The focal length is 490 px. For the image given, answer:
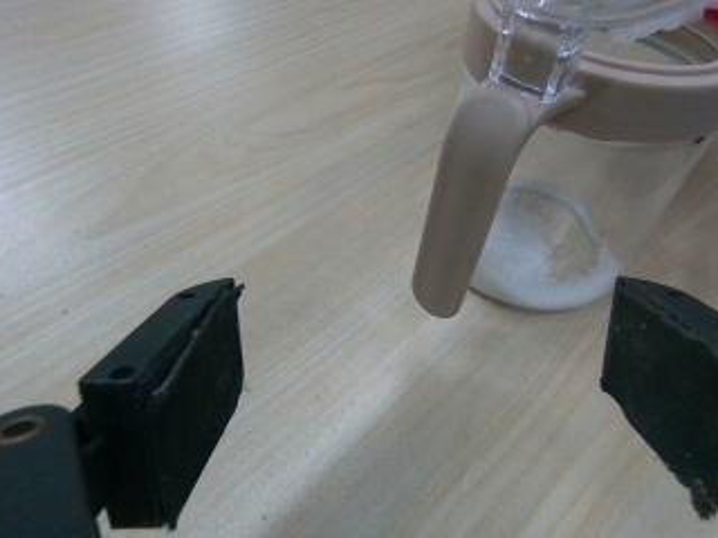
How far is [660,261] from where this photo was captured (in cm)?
19.8

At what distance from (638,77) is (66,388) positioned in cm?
18.0

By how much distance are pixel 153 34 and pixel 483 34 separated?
25.6 cm

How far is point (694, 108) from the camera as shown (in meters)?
0.11

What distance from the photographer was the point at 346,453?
0.14m

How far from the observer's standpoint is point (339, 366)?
0.16m

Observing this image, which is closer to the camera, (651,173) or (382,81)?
(651,173)

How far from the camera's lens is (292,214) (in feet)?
0.68

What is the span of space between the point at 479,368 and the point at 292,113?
0.17m

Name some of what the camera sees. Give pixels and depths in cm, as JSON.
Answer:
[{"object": "jar", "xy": [595, 169], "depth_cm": 13.3}, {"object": "beige handle", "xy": [461, 196], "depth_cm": 11.9}]

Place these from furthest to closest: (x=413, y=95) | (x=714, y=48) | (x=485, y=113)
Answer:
(x=413, y=95) > (x=714, y=48) > (x=485, y=113)

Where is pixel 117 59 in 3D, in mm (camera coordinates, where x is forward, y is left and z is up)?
(287, 138, 121)

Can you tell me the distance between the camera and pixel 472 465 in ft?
0.46

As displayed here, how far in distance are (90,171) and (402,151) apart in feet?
0.47

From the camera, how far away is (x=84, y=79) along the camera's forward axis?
0.27 m

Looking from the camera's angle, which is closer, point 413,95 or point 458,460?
point 458,460

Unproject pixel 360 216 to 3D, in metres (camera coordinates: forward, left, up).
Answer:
(0.209, -0.001, 0.022)

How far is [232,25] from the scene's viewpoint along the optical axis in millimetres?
322
